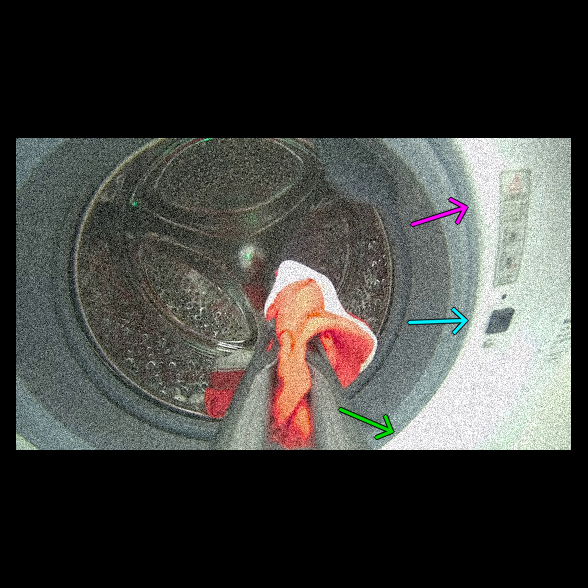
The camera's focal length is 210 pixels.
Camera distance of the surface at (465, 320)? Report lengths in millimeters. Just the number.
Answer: 132
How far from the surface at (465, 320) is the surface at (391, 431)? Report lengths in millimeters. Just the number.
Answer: 102
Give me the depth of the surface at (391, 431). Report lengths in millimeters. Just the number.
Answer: 164
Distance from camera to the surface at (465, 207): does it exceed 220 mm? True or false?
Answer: false
